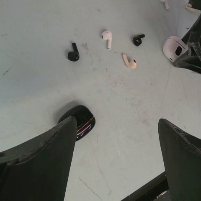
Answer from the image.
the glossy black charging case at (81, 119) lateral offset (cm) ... 5.2 to the left
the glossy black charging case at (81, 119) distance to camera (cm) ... 26.6
